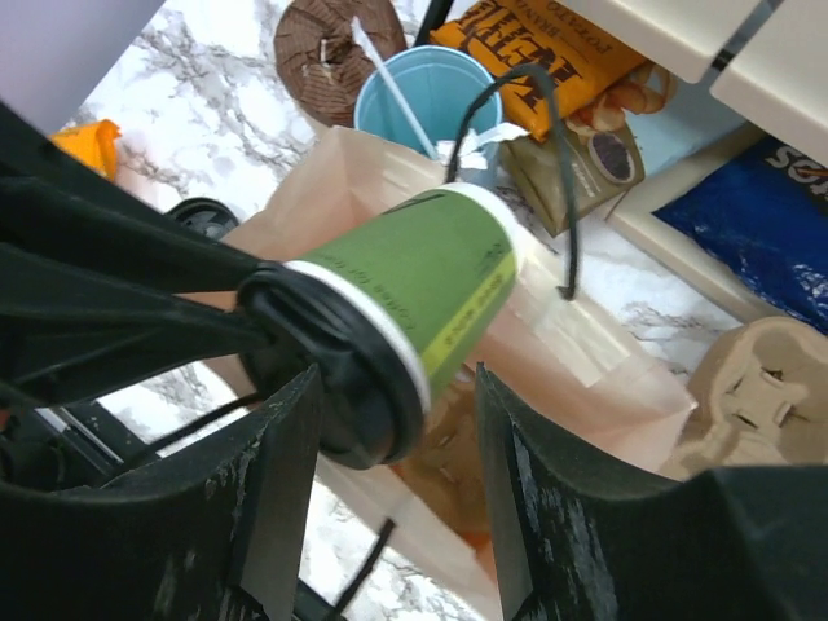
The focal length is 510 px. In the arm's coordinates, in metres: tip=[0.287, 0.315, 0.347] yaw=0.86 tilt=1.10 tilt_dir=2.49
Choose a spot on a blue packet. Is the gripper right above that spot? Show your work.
Blue packet: pixel (757, 214)
Spot straight below the gripper: (403, 384)
Error right in the image ≈ 0.254 m
Error up in the image ≈ 0.150 m
Image right, in the arm's axes = (cos(yaw), sin(yaw)) = (cos(0.86), sin(0.86)) = (0.652, 0.758)
Image up, in the arm's axes = (-sin(yaw), cos(yaw)) = (-0.758, 0.652)
Move = error right × image right + error up × image up = 0.254 × (0.652, 0.758) + 0.150 × (-0.758, 0.652) = (0.052, 0.290) m
New position = tip + move = (0.287, 0.315) + (0.052, 0.290) = (0.339, 0.605) m
Length of the move = √(0.052² + 0.290²) = 0.295 m
Lined up (within 0.02 m)? 0.295 ≥ 0.02, so no
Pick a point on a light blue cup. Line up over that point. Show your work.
Light blue cup: pixel (437, 78)
Spot straight below the gripper: (403, 384)
Error right in the image ≈ 0.003 m
Error up in the image ≈ 0.253 m
Image right, in the arm's axes = (cos(yaw), sin(yaw)) = (cos(0.86), sin(0.86)) = (0.652, 0.758)
Image up, in the arm's axes = (-sin(yaw), cos(yaw)) = (-0.758, 0.652)
Move = error right × image right + error up × image up = 0.003 × (0.652, 0.758) + 0.253 × (-0.758, 0.652) = (-0.190, 0.167) m
New position = tip + move = (0.287, 0.315) + (-0.190, 0.167) = (0.097, 0.482) m
Length of the move = √((-0.190)² + 0.167²) = 0.253 m
Lined up to begin with (within 0.02 m)? 0.253 ≥ 0.02, so no
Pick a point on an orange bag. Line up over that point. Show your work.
Orange bag: pixel (507, 32)
Spot straight below the gripper: (403, 384)
Error right in the image ≈ 0.063 m
Error up in the image ≈ 0.329 m
Image right, in the arm's axes = (cos(yaw), sin(yaw)) = (cos(0.86), sin(0.86)) = (0.652, 0.758)
Image up, in the arm's axes = (-sin(yaw), cos(yaw)) = (-0.758, 0.652)
Move = error right × image right + error up × image up = 0.063 × (0.652, 0.758) + 0.329 × (-0.758, 0.652) = (-0.208, 0.262) m
New position = tip + move = (0.287, 0.315) + (-0.208, 0.262) = (0.079, 0.577) m
Length of the move = √((-0.208)² + 0.262²) = 0.335 m
Lined up to begin with (within 0.02 m)? 0.335 ≥ 0.02, so no
